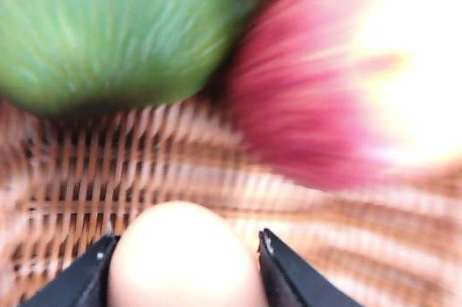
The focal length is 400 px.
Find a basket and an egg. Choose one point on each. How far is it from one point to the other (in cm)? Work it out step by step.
Basket: at (10, 192), depth: about 15.0 cm
Egg: at (186, 297), depth: about 9.6 cm
Difference in the image plane: about 6.9 cm
Depth difference = 15.0 - 9.6 = 5.4 cm
Distance = sqrt(difference in the image plane^2 + depth difference^2) = sqrt(6.9^2 + 5.4^2) = 8.8 cm
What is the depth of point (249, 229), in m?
0.17
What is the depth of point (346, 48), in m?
0.10
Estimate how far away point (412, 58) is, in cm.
10.2
